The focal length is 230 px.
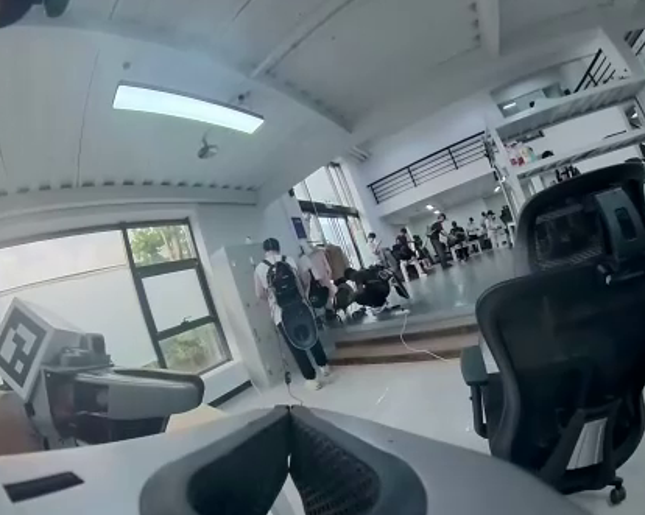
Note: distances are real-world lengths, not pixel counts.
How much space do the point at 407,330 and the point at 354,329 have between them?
690mm

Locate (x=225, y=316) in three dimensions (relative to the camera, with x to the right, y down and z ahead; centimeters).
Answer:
(-129.0, 77.3, 288.6)

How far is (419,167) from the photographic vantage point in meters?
4.623

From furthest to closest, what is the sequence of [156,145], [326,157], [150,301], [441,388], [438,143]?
1. [438,143]
2. [326,157]
3. [150,301]
4. [156,145]
5. [441,388]

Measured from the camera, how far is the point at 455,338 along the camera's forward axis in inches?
85.92

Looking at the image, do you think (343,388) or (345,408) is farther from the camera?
(343,388)

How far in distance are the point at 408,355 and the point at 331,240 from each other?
311.9 cm

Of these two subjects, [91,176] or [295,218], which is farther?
[295,218]

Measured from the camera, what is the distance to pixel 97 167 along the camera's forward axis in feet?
5.531

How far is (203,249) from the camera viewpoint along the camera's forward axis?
2.937 m

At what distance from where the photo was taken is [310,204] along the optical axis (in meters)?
5.075

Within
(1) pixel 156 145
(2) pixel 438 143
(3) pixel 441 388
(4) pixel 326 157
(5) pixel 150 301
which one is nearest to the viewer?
(3) pixel 441 388

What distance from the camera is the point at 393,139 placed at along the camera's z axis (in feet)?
15.833

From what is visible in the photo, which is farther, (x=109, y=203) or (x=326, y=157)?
(x=326, y=157)

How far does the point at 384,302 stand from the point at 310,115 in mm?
2655

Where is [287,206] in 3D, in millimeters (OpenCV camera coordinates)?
(-663, -1006, 4545)

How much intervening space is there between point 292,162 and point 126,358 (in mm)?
3351

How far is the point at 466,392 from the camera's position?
4.767 ft

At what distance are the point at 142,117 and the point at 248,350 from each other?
104.86 inches

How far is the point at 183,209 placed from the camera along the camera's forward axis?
281.2 centimetres

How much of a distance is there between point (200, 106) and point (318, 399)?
104.02 inches

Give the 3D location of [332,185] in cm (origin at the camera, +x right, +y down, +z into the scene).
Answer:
(24.1, -160.8, 530.4)

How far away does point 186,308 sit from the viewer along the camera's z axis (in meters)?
2.678
